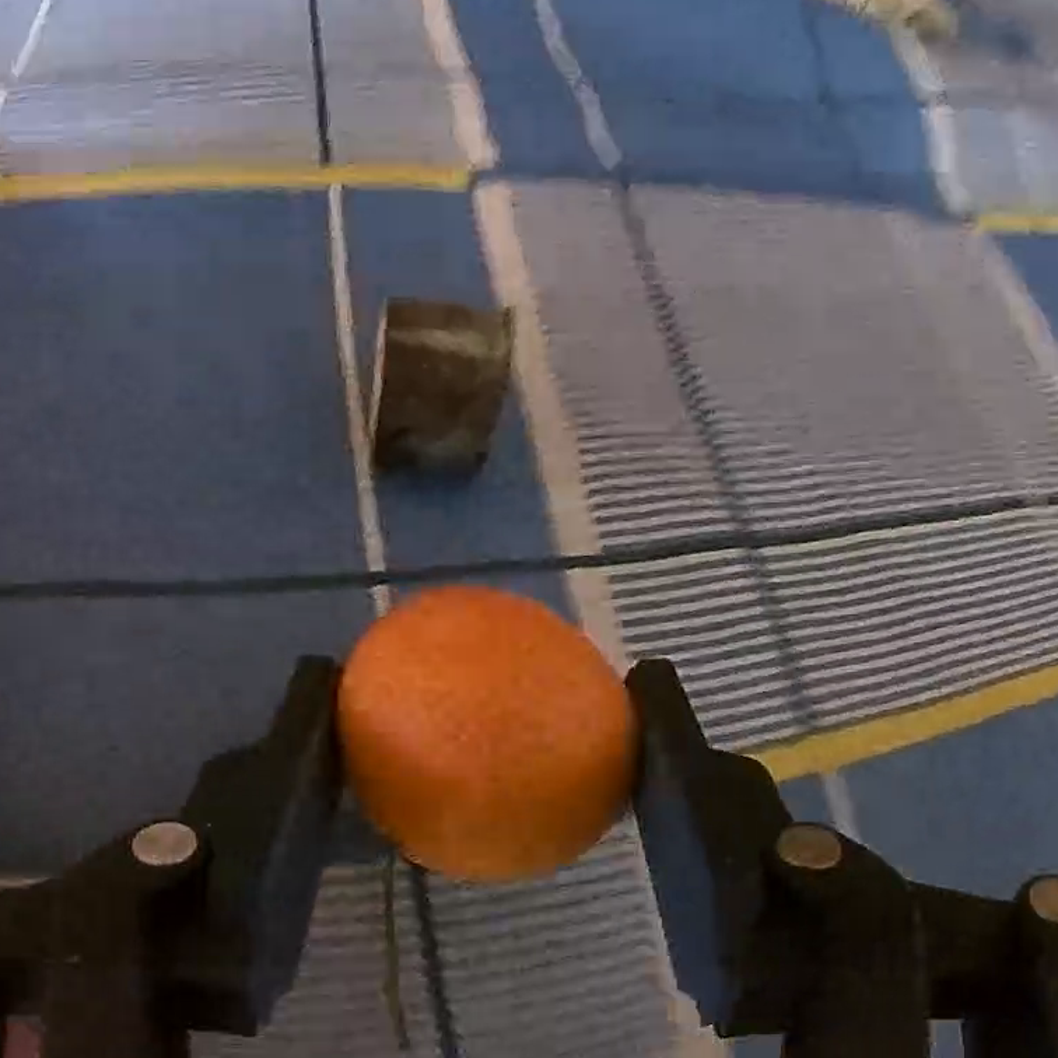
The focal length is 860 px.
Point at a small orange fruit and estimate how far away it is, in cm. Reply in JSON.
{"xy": [484, 725], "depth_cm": 9.4}
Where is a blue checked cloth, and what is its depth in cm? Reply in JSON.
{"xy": [1013, 466], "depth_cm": 19.7}
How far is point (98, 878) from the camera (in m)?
0.066
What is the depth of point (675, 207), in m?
0.221
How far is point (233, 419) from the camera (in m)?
0.165
